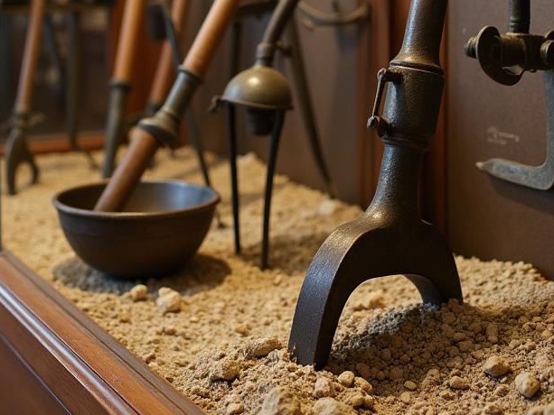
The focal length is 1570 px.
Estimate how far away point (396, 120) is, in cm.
179.6
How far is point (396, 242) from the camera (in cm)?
179.4
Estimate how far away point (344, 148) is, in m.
2.579
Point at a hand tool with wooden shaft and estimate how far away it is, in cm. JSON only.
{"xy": [428, 7], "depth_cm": 182.4}
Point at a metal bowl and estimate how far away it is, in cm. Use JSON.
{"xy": [137, 225], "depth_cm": 217.5}
